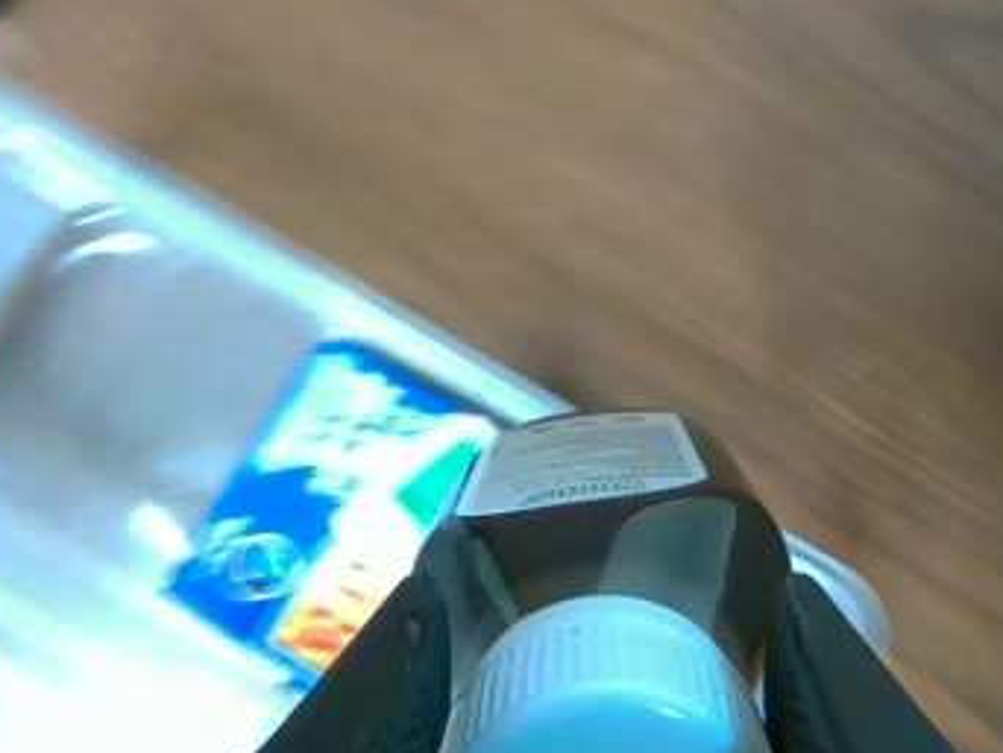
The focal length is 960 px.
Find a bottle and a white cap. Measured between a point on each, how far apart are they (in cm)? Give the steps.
Bottle: pixel (605, 561), depth: about 9.3 cm
White cap: pixel (605, 733), depth: about 7.2 cm
Difference in the image plane: about 0.7 cm
Depth difference = 9.3 - 7.2 = 2.1 cm
Distance = sqrt(difference in the image plane^2 + depth difference^2) = sqrt(0.7^2 + 2.1^2) = 2.2 cm
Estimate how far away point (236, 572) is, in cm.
30.1
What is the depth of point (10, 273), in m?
0.358
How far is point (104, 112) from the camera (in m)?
0.374
